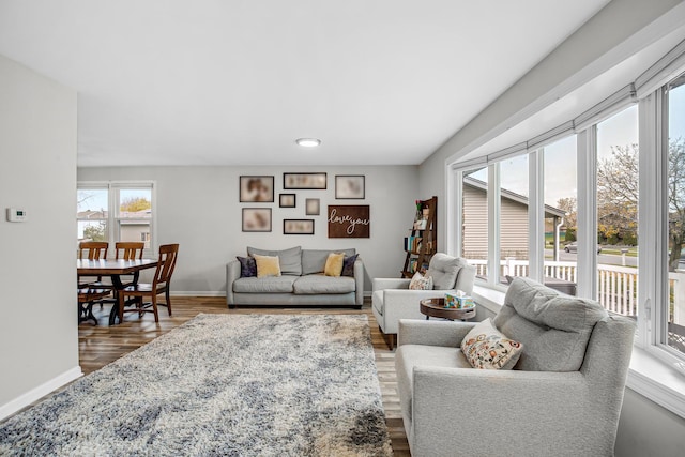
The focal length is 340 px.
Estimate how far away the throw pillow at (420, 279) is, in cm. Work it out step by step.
Opposite edges: (408, 284), (433, 284)
True size ≈ 27.1 cm
Size in the image = 433 - 408 = 25 px
Depth = focal length · true size / size in the image = 340 · 27.1 / 25 = 368.6 cm
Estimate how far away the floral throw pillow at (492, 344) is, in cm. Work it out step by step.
Opposite edges: (467, 332), (513, 368)
True size ≈ 30.8 cm
Size in the image = √((513 - 467)² + (368 - 332)²) = 58 px
Depth = focal length · true size / size in the image = 340 · 30.8 / 58 = 180.6 cm
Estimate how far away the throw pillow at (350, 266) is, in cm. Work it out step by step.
Opposite edges: (355, 253), (349, 276)
True size ≈ 38.9 cm
Size in the image = √((355 - 349)² + (276 - 253)²) = 24 px
Depth = focal length · true size / size in the image = 340 · 38.9 / 24 = 551.1 cm
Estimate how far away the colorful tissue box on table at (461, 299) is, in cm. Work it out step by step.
Opposite edges: (444, 302), (475, 303)
True size ≈ 25.7 cm
Size in the image = √((475 - 444)² + (303 - 302)²) = 31 px
Depth = focal length · true size / size in the image = 340 · 25.7 / 31 = 281.9 cm
